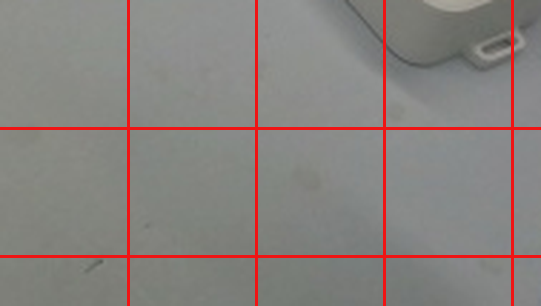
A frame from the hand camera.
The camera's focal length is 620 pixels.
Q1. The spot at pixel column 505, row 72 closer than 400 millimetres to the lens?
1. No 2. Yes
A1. 2

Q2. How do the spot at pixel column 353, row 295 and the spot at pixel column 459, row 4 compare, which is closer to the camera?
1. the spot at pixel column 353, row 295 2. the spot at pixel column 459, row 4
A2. 1

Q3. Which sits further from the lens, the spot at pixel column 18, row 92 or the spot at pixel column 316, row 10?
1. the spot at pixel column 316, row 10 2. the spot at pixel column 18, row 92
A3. 1

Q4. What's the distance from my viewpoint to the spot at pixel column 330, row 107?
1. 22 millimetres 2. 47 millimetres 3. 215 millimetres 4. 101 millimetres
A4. 3

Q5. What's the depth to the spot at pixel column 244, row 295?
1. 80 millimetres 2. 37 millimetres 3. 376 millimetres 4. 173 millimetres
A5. 4

